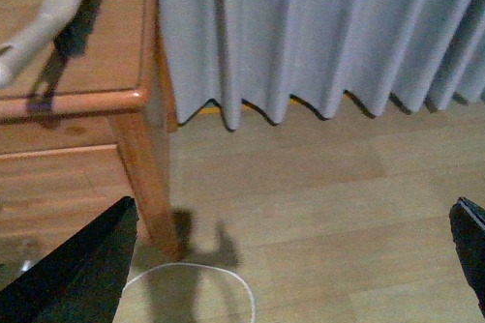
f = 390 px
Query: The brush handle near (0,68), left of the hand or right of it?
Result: left
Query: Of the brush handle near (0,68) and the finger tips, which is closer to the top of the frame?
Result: the brush handle near (0,68)
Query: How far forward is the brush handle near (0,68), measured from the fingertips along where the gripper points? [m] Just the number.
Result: 0.185
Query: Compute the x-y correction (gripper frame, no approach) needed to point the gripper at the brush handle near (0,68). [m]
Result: left by 0.197; down by 0.034
